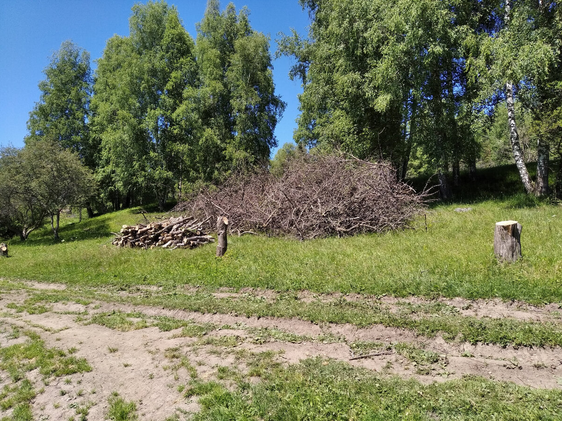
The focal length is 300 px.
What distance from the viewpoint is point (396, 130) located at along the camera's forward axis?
795 inches

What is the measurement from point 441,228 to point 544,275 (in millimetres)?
4619

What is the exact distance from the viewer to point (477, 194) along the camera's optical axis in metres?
17.3

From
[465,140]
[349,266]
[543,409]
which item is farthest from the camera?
[465,140]

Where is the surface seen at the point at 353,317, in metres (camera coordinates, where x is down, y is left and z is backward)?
(1.76, -1.19, -4.98)

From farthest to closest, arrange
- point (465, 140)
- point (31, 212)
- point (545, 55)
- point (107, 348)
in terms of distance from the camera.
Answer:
point (31, 212) > point (465, 140) > point (545, 55) > point (107, 348)

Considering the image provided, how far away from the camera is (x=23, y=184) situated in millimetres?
19787

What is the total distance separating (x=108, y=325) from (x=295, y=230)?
7180mm

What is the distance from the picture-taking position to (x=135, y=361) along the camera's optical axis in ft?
14.2

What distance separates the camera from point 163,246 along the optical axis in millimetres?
12833

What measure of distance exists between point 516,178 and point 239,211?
15245 millimetres

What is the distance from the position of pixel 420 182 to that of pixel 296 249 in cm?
1740

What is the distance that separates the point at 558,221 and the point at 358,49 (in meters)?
13.4

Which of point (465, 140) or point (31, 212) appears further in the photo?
point (31, 212)

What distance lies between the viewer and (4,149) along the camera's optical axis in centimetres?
2147

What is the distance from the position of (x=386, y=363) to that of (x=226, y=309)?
3228 millimetres

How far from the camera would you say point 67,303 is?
7614 mm

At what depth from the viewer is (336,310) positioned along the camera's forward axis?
17.4 feet

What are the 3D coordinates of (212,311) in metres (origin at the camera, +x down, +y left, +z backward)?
(2.01, 1.34, -5.96)

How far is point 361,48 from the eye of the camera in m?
17.7

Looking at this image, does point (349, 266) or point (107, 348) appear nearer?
point (107, 348)

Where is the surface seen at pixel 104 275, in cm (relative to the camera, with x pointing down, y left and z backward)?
(211, 567, -970)
